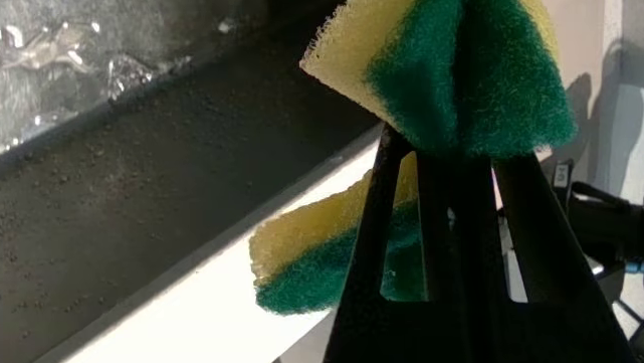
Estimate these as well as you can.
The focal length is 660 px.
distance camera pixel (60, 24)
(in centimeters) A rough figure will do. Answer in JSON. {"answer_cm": 50}
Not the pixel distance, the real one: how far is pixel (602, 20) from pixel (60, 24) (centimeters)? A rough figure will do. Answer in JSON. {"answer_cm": 46}
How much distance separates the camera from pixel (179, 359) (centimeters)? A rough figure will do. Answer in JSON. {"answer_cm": 39}
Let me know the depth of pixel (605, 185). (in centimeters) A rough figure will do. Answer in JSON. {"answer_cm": 70}
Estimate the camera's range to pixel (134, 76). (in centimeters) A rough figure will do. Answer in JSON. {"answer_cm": 54}
